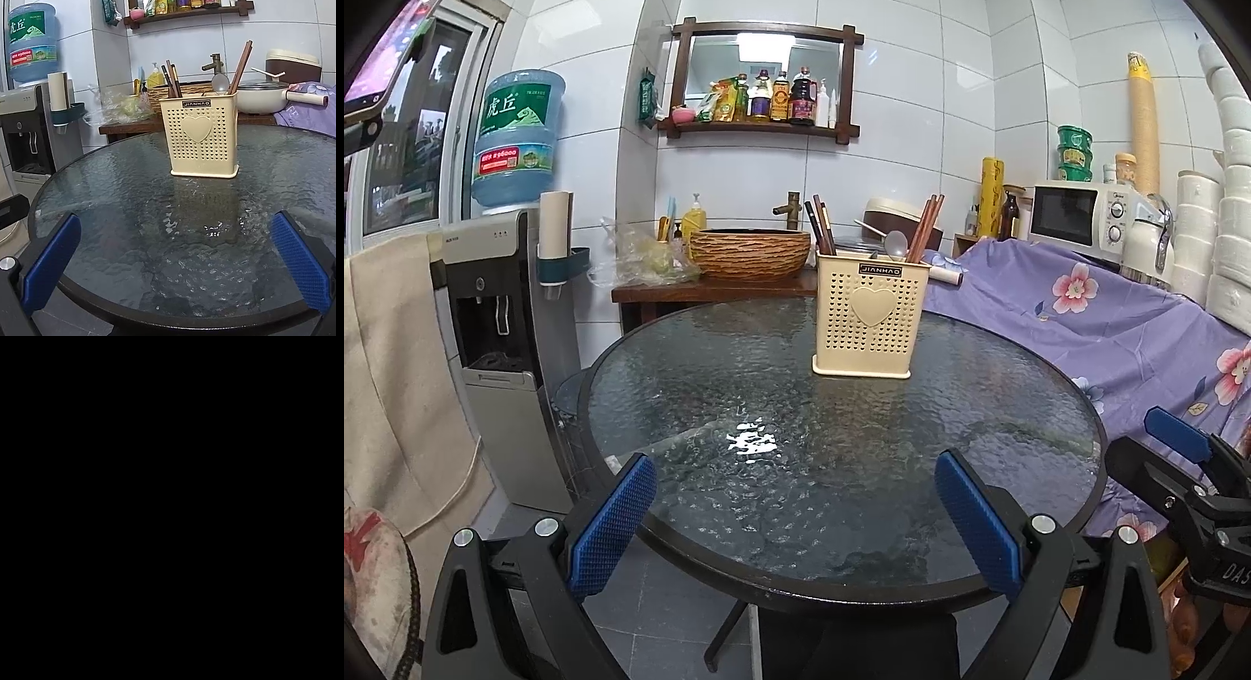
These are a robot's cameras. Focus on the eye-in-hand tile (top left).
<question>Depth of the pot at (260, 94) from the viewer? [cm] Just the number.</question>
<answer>89.8</answer>
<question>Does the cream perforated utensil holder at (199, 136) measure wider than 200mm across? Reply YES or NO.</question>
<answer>NO.</answer>
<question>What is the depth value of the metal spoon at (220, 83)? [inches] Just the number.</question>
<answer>17.9</answer>
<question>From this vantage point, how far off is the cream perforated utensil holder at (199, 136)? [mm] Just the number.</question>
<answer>439</answer>
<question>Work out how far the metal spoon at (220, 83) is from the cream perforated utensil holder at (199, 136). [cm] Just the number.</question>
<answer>11.6</answer>
